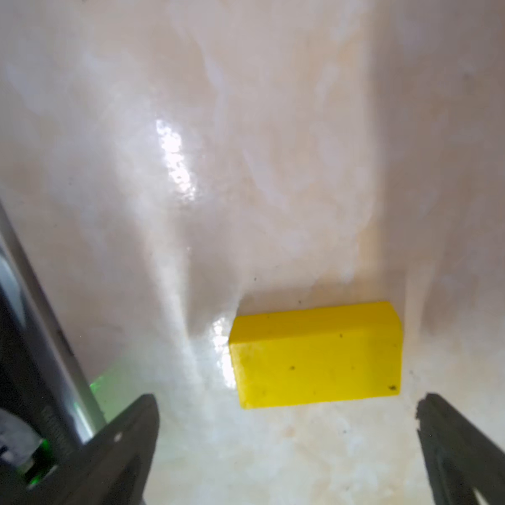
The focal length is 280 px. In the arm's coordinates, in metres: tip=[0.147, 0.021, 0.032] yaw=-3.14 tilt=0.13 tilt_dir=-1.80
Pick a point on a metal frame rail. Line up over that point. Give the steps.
Metal frame rail: at (9, 244)
Where the gripper would land: (285, 388)
Error right in the image ≈ -0.100 m
Error up in the image ≈ 0.047 m
Image right, in the arm's axes = (cos(yaw), sin(yaw)) = (cos(-3.14), sin(-3.14)) = (-1.000, -0.002)
Image up, in the arm's axes = (-sin(yaw), cos(yaw)) = (0.002, -1.000)
Move = error right × image right + error up × image up = -0.100 × (-1.000, -0.002) + 0.047 × (0.002, -1.000) = (0.100, -0.047) m
Goal = tip + move = (0.147, 0.021) + (0.100, -0.047) = (0.247, -0.026) m
Distance to move = √(0.100² + (-0.047)²) = 0.110 m
Lined up before the move (within 0.02 m)? 0.110 ≥ 0.02, so no
